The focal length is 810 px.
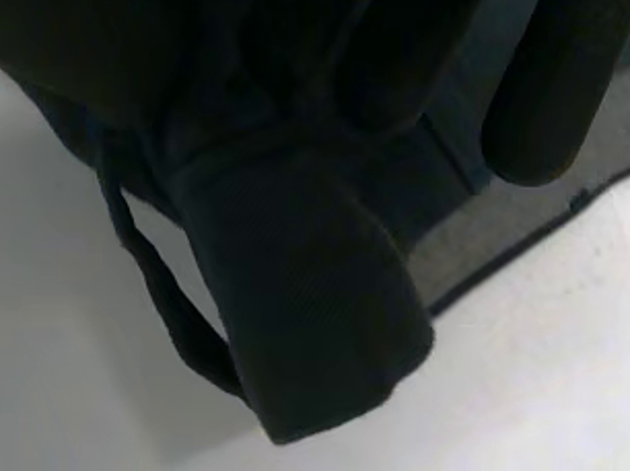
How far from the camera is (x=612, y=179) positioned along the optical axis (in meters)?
0.247

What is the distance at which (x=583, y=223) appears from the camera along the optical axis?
0.237 metres

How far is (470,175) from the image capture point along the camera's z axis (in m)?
0.218

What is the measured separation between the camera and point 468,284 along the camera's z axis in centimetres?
21.3

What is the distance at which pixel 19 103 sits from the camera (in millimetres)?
160

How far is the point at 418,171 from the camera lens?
0.212 meters

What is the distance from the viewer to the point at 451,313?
209 mm
